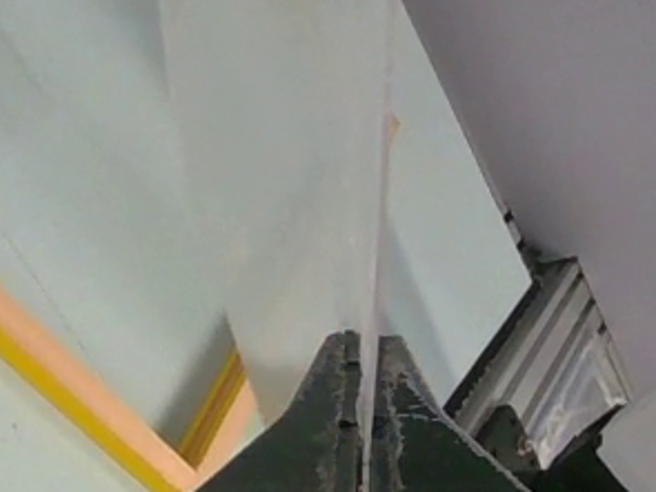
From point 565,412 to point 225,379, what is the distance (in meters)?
0.400

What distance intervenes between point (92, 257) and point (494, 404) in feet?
1.251

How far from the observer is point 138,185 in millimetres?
545

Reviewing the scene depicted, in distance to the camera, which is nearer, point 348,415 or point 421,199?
point 348,415

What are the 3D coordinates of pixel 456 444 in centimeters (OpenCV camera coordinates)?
(1.3, 2.0, 9.7)

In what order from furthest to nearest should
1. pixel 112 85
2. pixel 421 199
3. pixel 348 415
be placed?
pixel 421 199
pixel 112 85
pixel 348 415

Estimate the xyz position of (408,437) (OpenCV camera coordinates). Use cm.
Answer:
(0.8, 2.0, 9.8)

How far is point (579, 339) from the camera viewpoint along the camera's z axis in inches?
35.33

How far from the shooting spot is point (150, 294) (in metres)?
0.536

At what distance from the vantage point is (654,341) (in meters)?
0.929

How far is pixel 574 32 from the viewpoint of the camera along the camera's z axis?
814mm

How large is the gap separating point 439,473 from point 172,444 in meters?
0.454

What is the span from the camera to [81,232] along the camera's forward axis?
20.05 inches

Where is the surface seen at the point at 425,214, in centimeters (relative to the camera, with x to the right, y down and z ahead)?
(7.8, -2.5, 75.4)

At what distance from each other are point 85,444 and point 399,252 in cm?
30.3

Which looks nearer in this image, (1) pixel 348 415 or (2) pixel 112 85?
(1) pixel 348 415

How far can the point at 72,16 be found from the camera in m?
0.536

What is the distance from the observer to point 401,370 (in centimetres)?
12.5

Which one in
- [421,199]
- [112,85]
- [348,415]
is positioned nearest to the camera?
[348,415]

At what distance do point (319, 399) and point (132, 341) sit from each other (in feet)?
1.381

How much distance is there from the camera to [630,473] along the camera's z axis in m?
0.580

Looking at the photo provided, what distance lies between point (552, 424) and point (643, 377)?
18.1 cm
